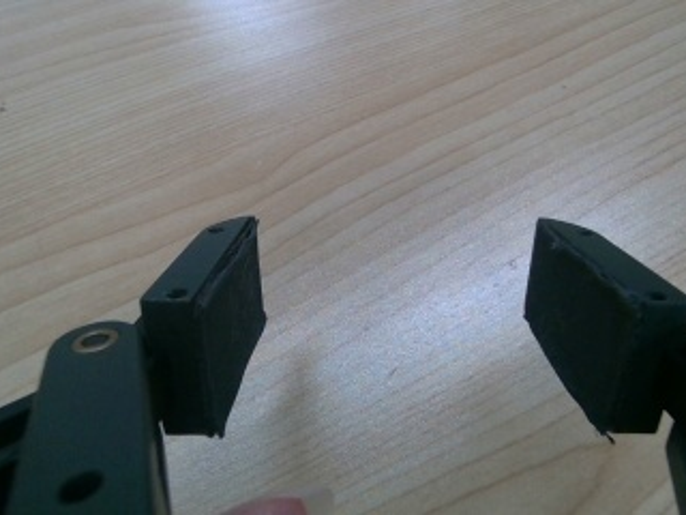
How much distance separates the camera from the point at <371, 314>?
13.7 cm

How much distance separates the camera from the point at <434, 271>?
14.2 cm

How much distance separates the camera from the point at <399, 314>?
13.6 cm

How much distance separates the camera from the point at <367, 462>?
11.7 cm

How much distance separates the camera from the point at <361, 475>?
11.6 cm

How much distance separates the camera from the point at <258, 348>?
13.4 cm

